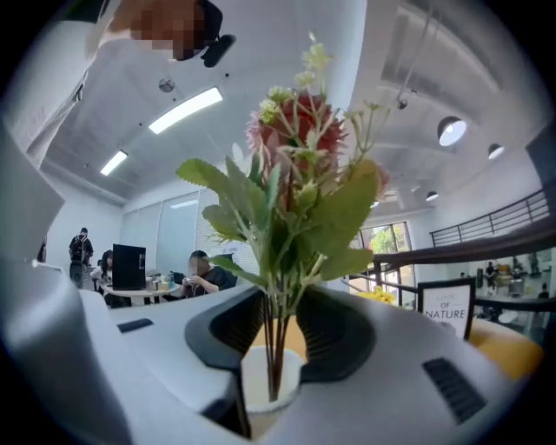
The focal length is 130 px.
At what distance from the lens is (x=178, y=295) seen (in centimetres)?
113.2

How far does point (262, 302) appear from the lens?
8.6cm

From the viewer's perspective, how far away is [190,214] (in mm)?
1989

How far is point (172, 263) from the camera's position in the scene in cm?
178.0

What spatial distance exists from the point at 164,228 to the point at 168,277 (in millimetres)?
1245

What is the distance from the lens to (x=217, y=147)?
7.323 feet

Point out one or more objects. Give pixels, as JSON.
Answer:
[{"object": "green stems", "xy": [277, 358]}]

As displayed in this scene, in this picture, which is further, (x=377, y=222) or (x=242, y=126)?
(x=377, y=222)

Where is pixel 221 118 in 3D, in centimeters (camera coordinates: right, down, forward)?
(-97.4, -175.1, 177.0)

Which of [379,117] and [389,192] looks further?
[389,192]

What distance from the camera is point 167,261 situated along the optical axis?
180.2 cm

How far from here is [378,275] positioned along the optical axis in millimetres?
839

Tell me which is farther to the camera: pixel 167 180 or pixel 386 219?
pixel 386 219

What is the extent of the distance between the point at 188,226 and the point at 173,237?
0.399m

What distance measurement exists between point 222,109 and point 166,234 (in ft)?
7.760

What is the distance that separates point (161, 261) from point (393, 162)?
5737mm

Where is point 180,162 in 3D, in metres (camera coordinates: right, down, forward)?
(-2.204, -1.323, 2.378)

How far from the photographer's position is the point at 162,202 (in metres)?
2.171
